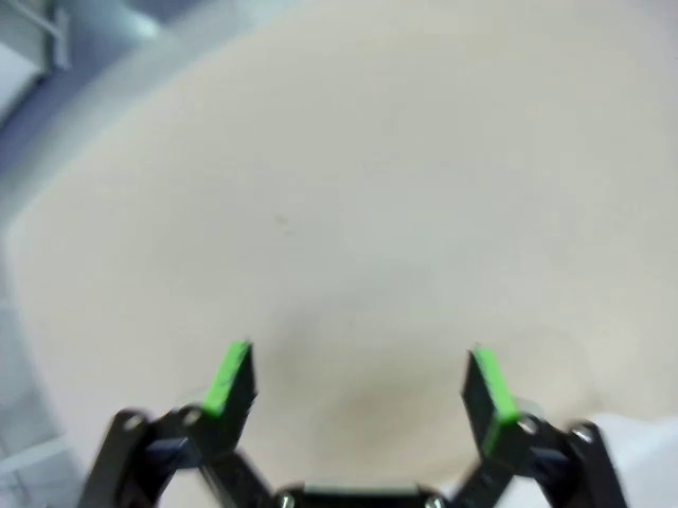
The distance from the camera to the spot at (664, 174) comes out to 23 centimeters.
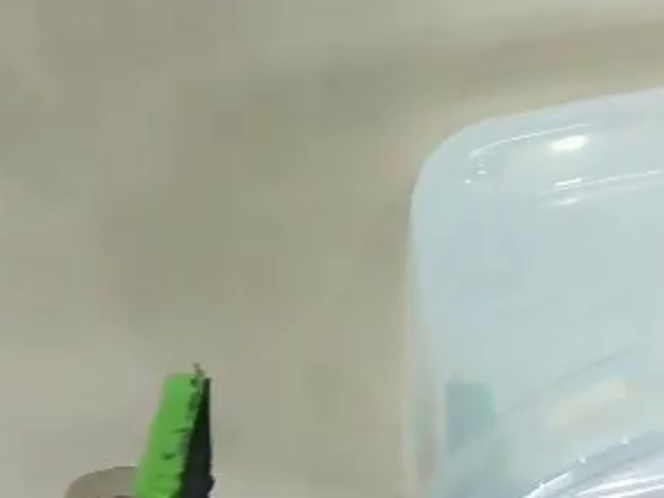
The distance from the camera to the spot at (115, 300) comes out to 20 centimeters.
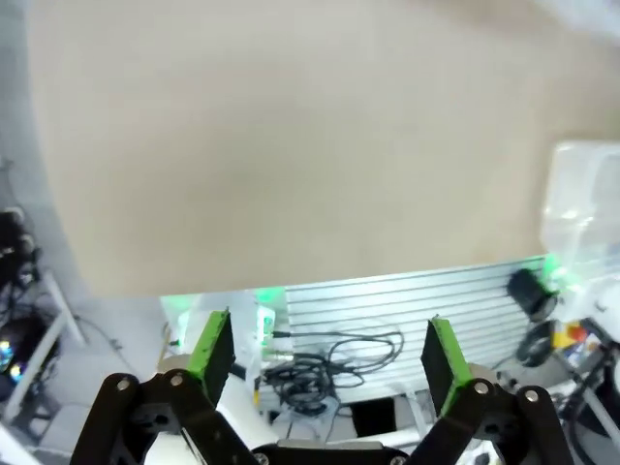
The distance from the camera to the spot at (558, 32) comes out to 33 centimeters.
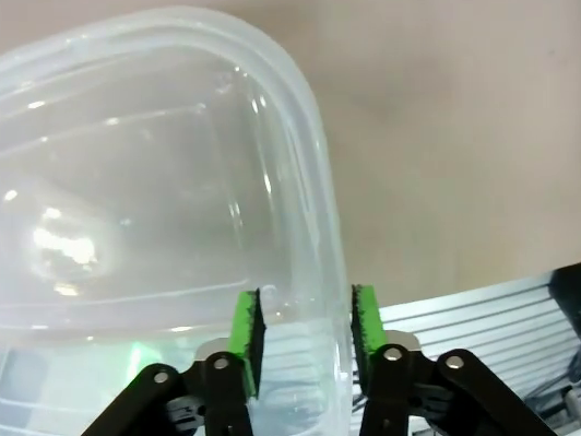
The distance from the camera to the spot at (79, 164) comes out to 19 centimeters.
